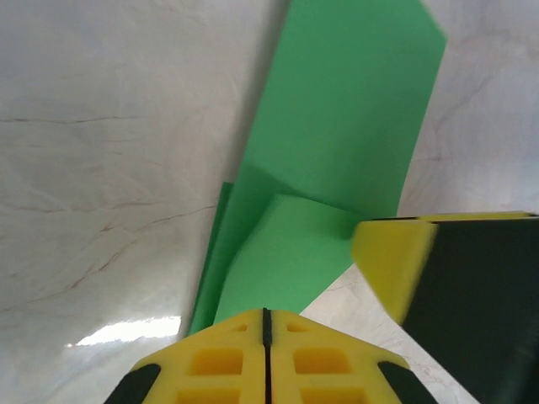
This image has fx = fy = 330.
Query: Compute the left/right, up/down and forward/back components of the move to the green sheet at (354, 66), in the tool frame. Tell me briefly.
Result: Move 38 millimetres right, 63 millimetres up and 84 millimetres forward.
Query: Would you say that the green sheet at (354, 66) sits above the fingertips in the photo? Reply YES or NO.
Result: YES.
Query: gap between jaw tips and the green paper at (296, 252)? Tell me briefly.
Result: The green paper at (296, 252) is 48 millimetres away.
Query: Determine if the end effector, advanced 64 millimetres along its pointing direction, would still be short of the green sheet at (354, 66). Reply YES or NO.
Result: YES
